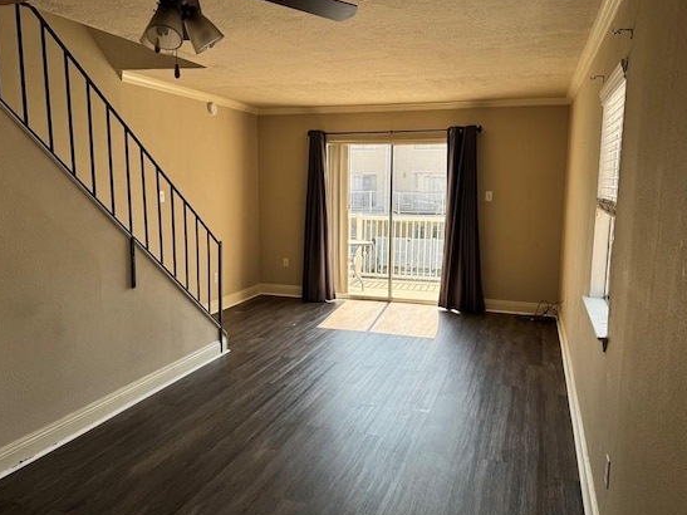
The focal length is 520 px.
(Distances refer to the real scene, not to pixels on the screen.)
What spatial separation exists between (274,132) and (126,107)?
7.46ft

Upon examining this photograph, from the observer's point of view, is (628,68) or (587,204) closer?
(628,68)

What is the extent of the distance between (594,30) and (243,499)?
3.05 m

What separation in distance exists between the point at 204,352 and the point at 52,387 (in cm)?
135

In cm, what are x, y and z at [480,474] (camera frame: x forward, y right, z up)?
(258, 68, -107)

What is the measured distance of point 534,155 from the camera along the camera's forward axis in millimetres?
5539

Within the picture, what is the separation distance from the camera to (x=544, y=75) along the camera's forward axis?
4.20m

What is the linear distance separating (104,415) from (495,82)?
394cm

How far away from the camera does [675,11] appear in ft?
4.43

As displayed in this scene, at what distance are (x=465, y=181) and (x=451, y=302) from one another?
1369 millimetres

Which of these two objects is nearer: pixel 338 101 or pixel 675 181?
pixel 675 181

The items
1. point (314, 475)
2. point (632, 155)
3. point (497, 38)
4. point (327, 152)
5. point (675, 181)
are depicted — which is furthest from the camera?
point (327, 152)

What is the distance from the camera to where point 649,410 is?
1.33 metres

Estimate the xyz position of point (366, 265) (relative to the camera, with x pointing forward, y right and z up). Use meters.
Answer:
(7.66, 0.34, -0.12)

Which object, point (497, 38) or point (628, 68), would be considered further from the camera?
point (497, 38)

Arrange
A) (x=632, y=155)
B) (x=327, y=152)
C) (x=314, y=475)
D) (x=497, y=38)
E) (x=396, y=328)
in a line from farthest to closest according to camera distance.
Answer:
(x=327, y=152) → (x=396, y=328) → (x=497, y=38) → (x=314, y=475) → (x=632, y=155)

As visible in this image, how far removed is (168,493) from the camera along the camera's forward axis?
2446 millimetres

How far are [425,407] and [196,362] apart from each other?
1.79 meters

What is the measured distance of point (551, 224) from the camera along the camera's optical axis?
5600 mm

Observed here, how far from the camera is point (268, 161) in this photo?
21.5 feet

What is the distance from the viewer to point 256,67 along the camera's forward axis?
3.98 meters

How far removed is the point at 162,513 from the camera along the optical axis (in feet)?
7.54

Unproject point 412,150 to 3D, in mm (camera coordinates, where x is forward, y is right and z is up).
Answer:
(7146, 957, 1487)
